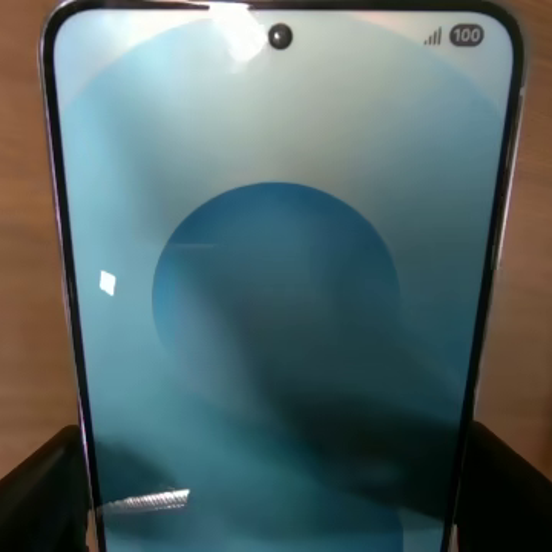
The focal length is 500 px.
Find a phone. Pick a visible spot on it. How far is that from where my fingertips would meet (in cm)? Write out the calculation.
Where the fingertips would meet: pixel (268, 453), depth: about 9.5 cm
Phone: pixel (281, 132), depth: about 7.5 cm
Ahead = object depth - fingertip depth = 7.5 - 9.5 = -2.0 cm
Right of the fingertips: about 0.2 cm
Down from the fingertips: about -5.5 cm
Distance = sqrt(ahead^2 + right^2 + down^2) = sqrt((-2.0)^2 + 0.2^2 + (-5.5)^2) = 5.9 cm
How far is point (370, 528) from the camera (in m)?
0.094
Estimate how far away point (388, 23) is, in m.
0.069
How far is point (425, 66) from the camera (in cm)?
7.1
